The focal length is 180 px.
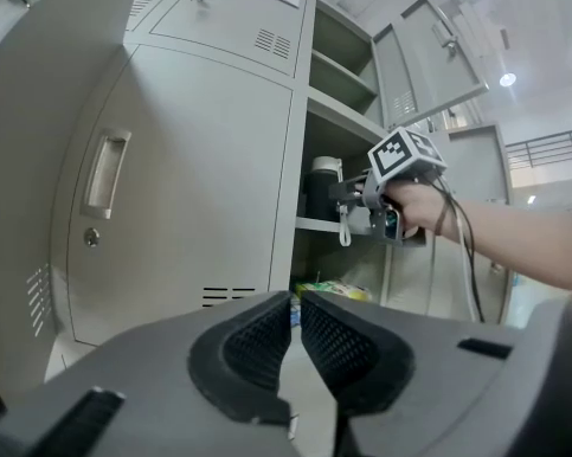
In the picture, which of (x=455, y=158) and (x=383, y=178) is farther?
(x=455, y=158)

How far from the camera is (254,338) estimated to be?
0.076 metres

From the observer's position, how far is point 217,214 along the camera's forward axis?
0.209 m

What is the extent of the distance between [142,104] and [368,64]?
0.699 m

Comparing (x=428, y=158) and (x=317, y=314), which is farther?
(x=428, y=158)

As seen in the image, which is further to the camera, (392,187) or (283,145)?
(283,145)

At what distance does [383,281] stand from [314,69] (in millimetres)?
581

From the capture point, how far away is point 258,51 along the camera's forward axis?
0.213 meters

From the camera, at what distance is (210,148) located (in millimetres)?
199

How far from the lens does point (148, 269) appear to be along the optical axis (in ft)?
0.579

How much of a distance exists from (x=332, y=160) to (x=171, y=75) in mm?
348

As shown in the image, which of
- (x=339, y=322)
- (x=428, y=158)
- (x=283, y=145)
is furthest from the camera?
(x=283, y=145)

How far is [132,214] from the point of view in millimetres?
166

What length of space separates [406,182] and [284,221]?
0.178 metres

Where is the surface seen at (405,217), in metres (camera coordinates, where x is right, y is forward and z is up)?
(0.164, 0.217, 0.011)

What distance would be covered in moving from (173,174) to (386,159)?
10.73 inches

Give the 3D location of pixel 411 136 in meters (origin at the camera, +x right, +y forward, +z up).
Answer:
(0.165, 0.183, 0.115)

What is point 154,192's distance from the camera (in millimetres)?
175

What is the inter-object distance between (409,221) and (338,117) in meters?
0.238

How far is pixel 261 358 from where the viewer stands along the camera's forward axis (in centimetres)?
8.2

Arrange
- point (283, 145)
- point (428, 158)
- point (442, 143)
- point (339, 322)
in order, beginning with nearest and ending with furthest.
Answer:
point (339, 322) → point (428, 158) → point (283, 145) → point (442, 143)

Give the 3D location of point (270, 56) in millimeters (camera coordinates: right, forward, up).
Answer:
(-30, 223, 295)

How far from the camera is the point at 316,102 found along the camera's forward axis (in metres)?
0.269
